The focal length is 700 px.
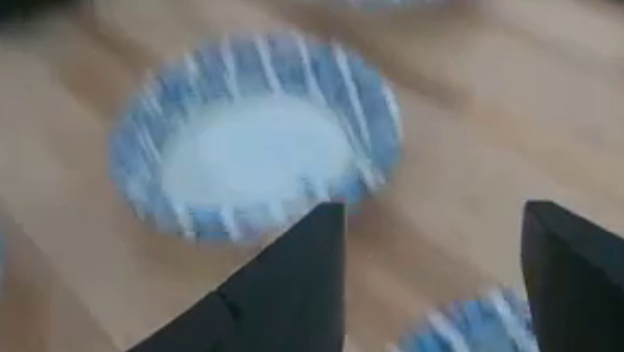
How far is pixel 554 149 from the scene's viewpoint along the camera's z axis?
0.462m

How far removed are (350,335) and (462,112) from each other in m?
0.196

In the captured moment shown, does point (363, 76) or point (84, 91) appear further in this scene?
point (84, 91)

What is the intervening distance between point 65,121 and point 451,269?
306 mm

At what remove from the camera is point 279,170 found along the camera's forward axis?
1.532ft

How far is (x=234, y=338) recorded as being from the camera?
0.066m

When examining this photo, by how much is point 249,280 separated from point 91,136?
1.520 ft

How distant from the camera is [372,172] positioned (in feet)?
1.336

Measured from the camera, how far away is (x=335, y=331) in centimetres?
9.3

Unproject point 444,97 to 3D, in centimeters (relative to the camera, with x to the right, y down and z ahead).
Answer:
(10.0, -5.9, 51.1)

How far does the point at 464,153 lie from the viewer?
0.467 metres

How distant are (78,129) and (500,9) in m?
0.358

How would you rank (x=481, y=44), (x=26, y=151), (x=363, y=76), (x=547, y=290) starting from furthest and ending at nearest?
(x=481, y=44) > (x=26, y=151) > (x=363, y=76) > (x=547, y=290)

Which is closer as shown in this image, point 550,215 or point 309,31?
point 550,215

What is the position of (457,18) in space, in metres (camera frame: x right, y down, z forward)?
(0.126, -0.136, 0.583)

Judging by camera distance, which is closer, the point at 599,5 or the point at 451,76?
the point at 451,76

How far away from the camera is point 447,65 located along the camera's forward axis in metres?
0.538

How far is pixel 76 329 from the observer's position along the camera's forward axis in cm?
40.1

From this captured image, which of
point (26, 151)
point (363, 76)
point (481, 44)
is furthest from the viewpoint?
point (481, 44)

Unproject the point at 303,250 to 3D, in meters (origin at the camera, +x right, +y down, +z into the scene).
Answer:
(-0.001, 0.009, 0.086)

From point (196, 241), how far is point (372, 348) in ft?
0.428

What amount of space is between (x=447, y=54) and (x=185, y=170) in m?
0.227

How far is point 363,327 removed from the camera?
0.383m
